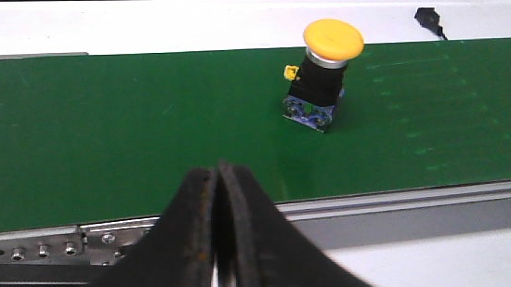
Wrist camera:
How far off is the green conveyor belt from the hand's fingertips? Answer: About 21.7 centimetres.
